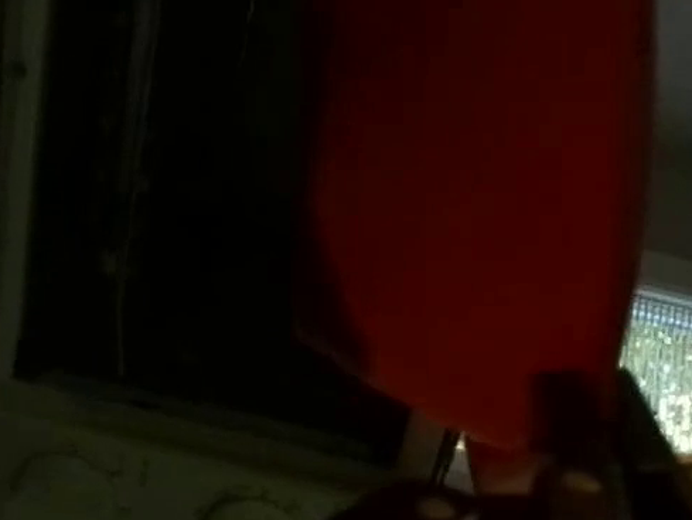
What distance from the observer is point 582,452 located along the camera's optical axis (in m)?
0.134

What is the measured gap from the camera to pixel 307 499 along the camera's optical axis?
1.298 ft

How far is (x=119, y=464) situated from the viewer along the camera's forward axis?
40.1 centimetres

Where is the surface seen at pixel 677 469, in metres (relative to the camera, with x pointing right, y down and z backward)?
(0.042, 0.026, -0.128)

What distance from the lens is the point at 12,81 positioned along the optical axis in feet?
1.158

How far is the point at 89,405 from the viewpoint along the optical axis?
0.401m

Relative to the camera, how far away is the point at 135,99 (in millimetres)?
421

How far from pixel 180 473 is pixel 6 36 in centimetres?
17.0

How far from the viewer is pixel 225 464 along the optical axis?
1.302ft

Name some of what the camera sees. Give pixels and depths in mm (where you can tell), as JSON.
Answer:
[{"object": "white oven", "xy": [146, 503], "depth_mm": 404}, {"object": "red bowl", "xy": [480, 146]}]

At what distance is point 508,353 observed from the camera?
6.44 inches

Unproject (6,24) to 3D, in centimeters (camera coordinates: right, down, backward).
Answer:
(-10.8, -7.5, -34.3)
